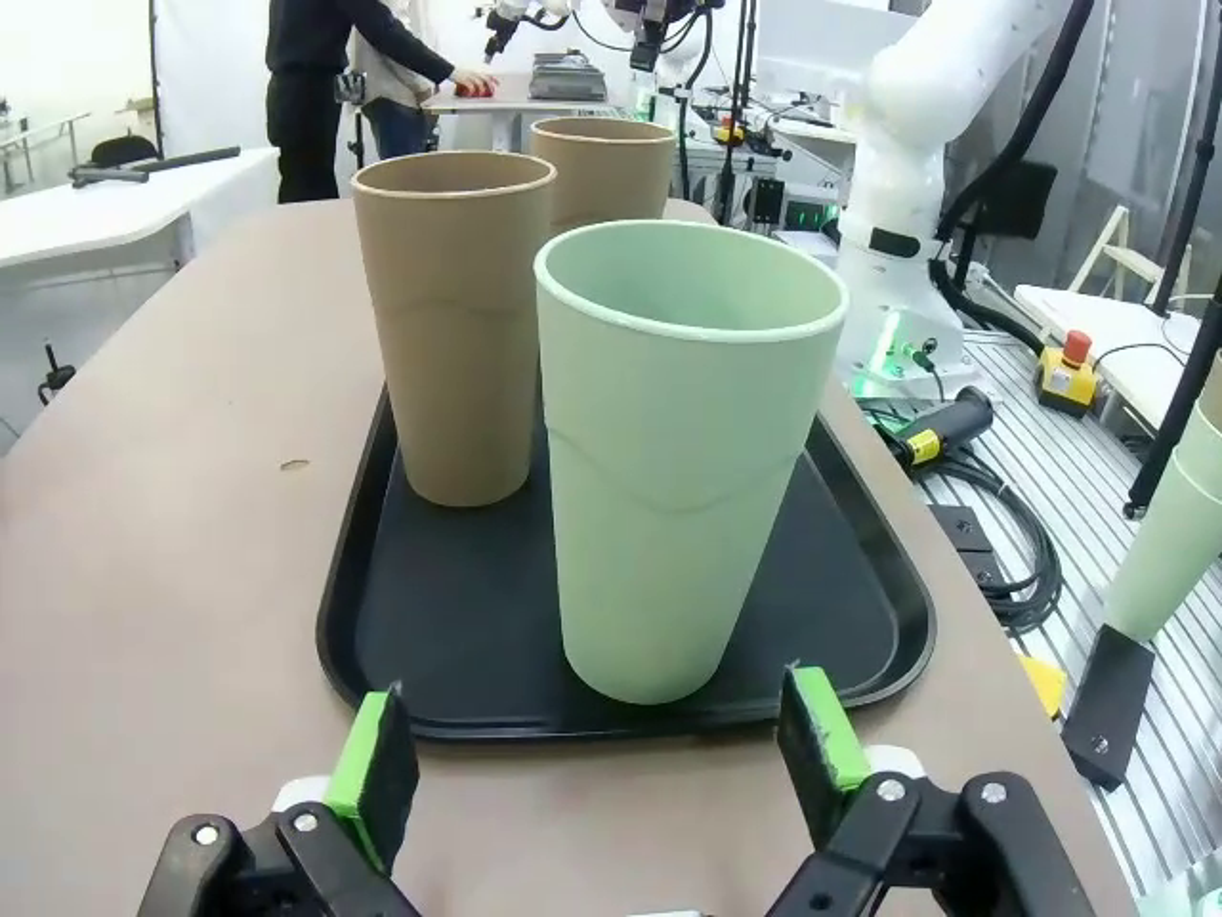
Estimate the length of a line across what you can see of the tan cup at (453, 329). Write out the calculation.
True size ≈ 17.0 cm
Edges: (453, 153), (453, 505)
Size in the image = 505 − 153 = 352 px
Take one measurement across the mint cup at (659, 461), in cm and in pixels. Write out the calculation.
True size ≈ 7.0 cm
Edges: (552, 468), (800, 452)
Size in the image = √((800 − 552)² + (468 − 452)²) = 249 px
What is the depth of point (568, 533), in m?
0.21
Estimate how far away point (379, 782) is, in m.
0.11
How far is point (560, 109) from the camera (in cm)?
185.4
